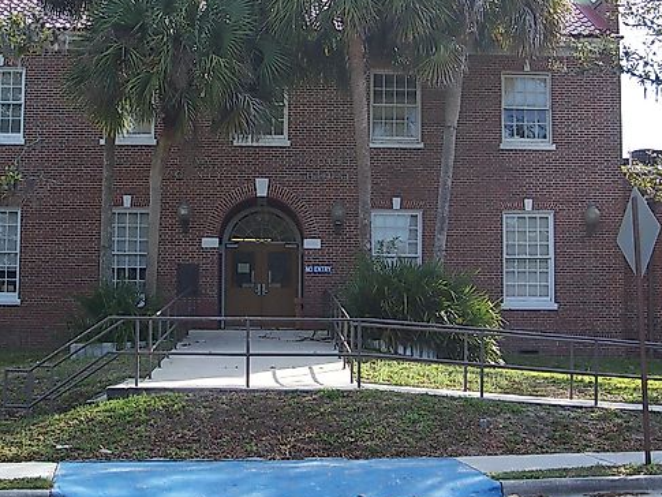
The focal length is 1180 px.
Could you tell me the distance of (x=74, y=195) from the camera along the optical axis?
2534 centimetres

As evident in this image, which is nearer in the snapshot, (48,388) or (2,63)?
(48,388)

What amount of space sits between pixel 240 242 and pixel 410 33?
6812mm

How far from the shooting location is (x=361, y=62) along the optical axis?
74.1 ft

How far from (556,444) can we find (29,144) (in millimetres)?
15119

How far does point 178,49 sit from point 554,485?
11.7 metres

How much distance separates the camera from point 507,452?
44.6 ft

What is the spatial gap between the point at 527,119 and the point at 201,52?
873cm

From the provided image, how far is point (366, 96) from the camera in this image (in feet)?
80.3

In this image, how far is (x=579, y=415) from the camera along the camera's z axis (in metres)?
15.0

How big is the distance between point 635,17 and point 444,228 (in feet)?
20.9

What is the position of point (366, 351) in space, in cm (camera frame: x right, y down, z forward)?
(59, 172, 1981)

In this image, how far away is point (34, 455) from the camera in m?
12.7

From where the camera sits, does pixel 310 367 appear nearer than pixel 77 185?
Yes

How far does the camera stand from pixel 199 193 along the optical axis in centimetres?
2550

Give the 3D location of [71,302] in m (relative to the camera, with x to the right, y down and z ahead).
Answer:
(-5.59, 1.17, 25.24)

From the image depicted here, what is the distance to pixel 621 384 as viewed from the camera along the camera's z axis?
18982mm

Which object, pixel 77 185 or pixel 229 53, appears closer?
pixel 229 53

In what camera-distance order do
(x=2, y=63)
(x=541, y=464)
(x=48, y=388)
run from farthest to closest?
(x=2, y=63) → (x=48, y=388) → (x=541, y=464)

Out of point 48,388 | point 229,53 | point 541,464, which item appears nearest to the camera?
point 541,464

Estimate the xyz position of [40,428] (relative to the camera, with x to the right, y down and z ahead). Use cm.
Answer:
(-337, 208, 1358)

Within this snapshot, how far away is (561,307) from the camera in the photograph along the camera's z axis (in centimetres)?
2616

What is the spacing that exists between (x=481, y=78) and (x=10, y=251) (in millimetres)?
11040
